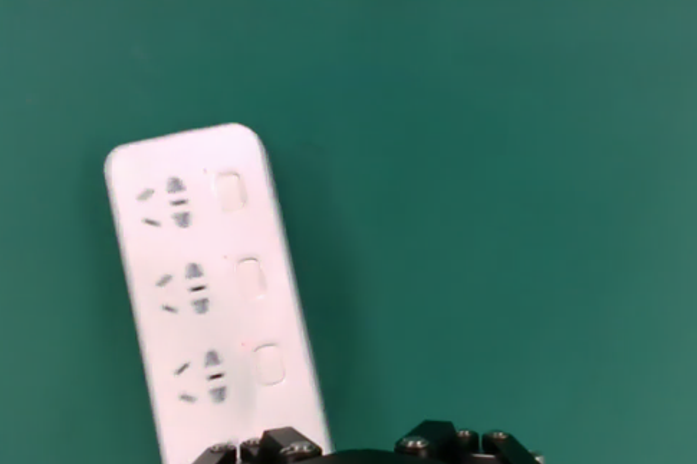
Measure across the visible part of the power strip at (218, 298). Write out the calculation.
True size ≈ 7.7 cm
Edges: (134, 315), (295, 283)
Size in pixels = √((295 - 134)² + (315 - 283)²) = 164 px
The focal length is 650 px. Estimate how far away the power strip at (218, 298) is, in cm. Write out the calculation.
Distance = focal length · true size / size in pixels = 650 · 7.7 / 164 = 30.5 cm
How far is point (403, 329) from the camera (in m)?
0.334
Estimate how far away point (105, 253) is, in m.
0.337
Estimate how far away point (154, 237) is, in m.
0.310
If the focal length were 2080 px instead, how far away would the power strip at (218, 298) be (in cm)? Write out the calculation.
Distance = focal length · true size / size in pixels = 2080 · 7.7 / 164 = 97.7 cm
